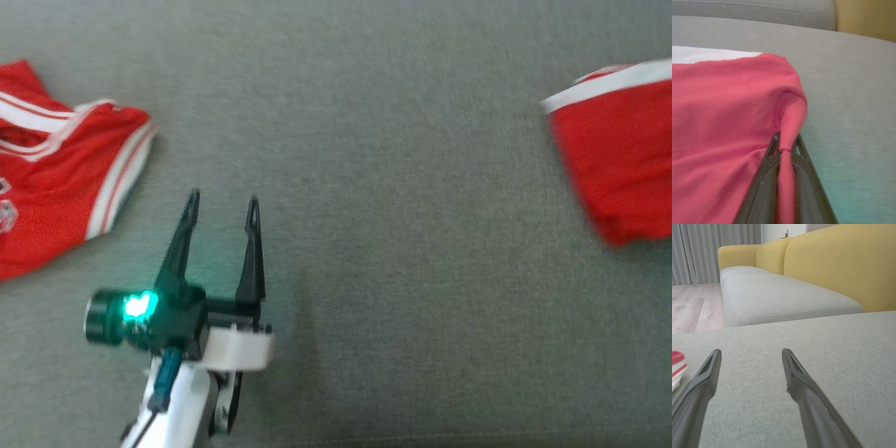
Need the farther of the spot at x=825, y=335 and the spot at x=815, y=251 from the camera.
the spot at x=815, y=251
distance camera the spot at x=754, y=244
~324.8 cm
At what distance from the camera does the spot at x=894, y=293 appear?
~67.4 cm
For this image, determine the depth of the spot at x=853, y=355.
~25.9 cm
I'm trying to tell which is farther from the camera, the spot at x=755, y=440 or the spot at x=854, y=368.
the spot at x=854, y=368
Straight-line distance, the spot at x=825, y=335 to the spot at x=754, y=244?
~360.8 cm
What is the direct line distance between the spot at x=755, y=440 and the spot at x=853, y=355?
~19.4 cm
